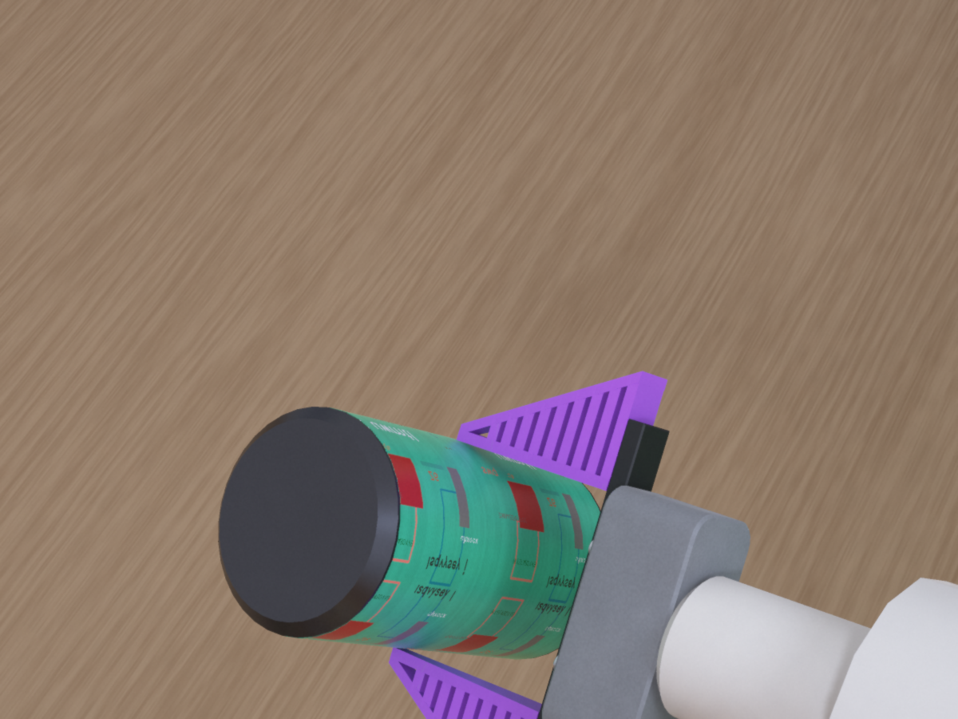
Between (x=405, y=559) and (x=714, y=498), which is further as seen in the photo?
(x=714, y=498)

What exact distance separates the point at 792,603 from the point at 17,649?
1.470 meters

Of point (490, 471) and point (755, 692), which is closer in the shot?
point (755, 692)

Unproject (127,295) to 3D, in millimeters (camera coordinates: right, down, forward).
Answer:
(-386, -70, 2162)

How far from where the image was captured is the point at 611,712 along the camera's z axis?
21.24 inches

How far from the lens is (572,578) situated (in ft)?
2.025

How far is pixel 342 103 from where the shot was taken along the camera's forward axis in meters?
2.341

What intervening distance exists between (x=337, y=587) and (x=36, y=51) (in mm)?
1985

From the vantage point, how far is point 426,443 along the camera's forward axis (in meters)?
0.575

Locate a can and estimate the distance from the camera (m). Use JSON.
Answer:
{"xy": [401, 538], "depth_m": 0.543}

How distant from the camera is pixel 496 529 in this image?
58.2 cm

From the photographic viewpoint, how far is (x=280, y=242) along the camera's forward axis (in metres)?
2.204

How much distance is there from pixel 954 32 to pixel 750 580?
835 millimetres

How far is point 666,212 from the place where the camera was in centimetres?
221.6

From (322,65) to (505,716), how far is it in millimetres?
1880

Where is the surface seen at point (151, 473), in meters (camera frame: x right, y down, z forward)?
(-0.335, 0.116, 2.011)

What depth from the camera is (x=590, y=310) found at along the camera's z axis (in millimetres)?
2129

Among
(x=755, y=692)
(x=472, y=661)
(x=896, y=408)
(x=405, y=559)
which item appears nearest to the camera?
(x=755, y=692)
